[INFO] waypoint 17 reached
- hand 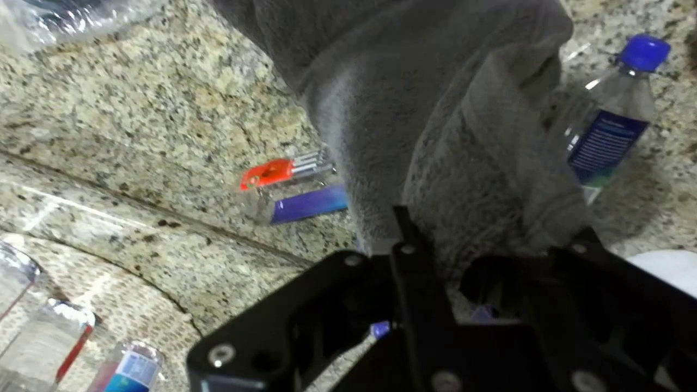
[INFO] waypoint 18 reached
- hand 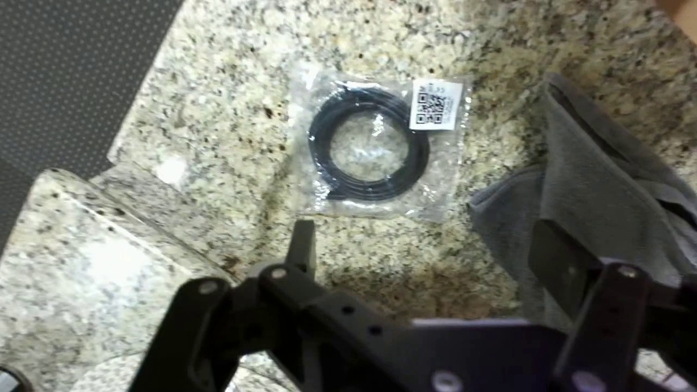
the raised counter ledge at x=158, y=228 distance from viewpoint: 43.6 cm.
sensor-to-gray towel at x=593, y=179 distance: 38.8 cm.
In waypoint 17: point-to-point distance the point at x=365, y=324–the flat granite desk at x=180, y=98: 40.8 cm.
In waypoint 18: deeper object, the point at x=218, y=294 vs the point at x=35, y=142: The point at x=35, y=142.
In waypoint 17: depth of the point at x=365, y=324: 12.3 cm.
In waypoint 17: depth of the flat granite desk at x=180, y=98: 44.9 cm.
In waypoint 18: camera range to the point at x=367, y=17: 39.9 cm.
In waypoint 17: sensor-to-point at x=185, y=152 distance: 49.3 cm.
